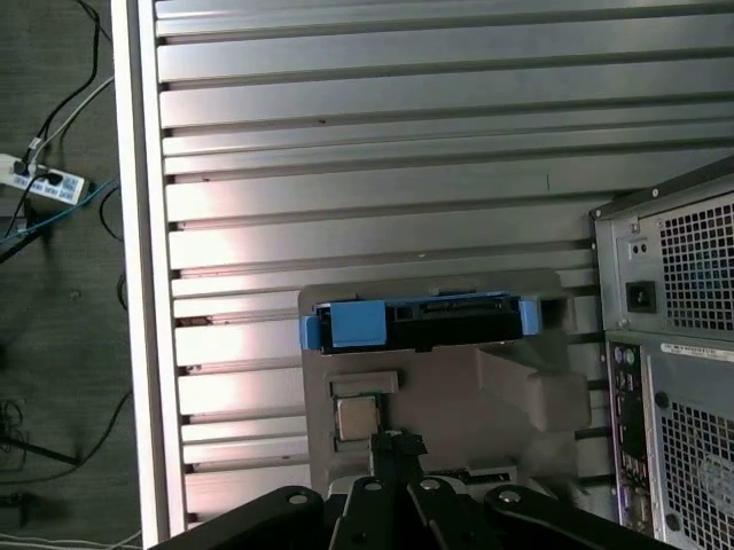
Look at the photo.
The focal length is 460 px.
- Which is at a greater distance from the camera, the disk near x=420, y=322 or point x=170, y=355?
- point x=170, y=355
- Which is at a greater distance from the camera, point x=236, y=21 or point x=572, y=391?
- point x=236, y=21
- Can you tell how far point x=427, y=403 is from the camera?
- around 369 millimetres
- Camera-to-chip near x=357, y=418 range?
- around 354 millimetres
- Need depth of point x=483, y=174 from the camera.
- around 387 millimetres
